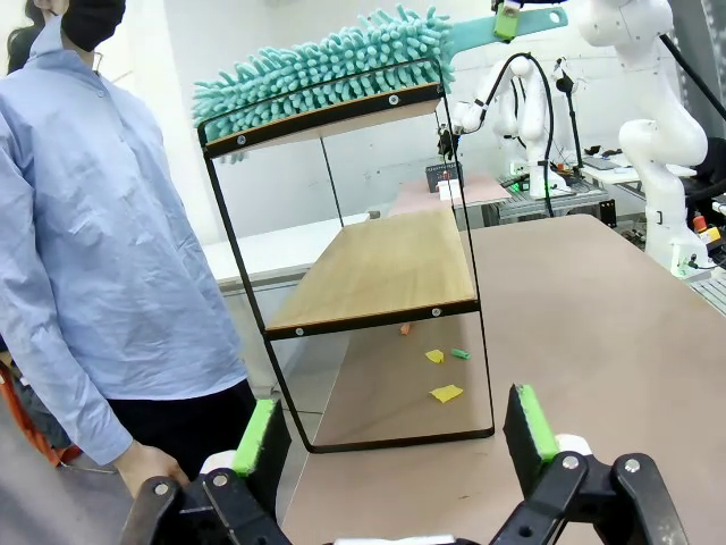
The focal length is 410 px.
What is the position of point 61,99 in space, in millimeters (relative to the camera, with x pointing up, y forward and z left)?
(256, 432, 431)

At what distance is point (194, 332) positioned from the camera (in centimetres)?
60.6

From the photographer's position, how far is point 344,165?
3.608 m

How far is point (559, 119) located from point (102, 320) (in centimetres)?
279.9

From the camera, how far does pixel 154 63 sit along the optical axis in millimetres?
1698

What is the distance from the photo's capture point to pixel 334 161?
360.0 cm

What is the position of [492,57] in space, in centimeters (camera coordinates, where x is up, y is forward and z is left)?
(192.7, 309.7, -112.6)

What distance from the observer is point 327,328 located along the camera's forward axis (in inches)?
14.71

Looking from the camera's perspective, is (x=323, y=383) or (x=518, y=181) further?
(x=518, y=181)

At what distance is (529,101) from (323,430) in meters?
1.860

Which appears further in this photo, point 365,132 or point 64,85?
point 365,132

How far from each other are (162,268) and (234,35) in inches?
97.57

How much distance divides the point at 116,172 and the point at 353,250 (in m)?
0.370

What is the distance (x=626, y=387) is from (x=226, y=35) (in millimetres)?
2774

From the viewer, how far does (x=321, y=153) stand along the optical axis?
3.649m

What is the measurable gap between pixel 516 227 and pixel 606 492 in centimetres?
103.9

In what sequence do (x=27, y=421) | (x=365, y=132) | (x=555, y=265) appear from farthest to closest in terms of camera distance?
(x=365, y=132) > (x=27, y=421) > (x=555, y=265)

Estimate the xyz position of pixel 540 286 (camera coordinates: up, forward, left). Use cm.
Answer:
(-1.4, 69.6, -32.0)

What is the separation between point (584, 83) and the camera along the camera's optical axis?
120.60 inches

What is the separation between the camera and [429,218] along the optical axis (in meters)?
0.654

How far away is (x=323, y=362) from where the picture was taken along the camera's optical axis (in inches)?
93.44

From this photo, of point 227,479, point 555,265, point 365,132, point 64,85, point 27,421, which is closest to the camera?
point 227,479

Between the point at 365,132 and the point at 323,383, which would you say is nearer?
the point at 323,383
